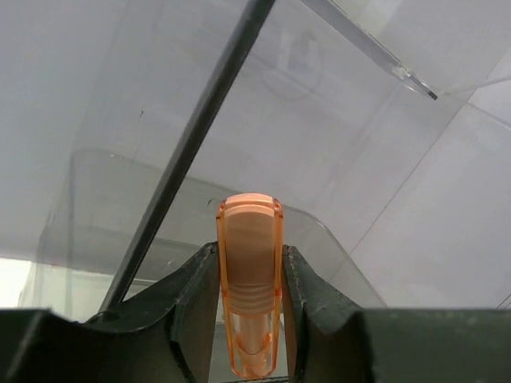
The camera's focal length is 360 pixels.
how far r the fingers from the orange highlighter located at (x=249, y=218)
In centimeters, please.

about 1.8 cm

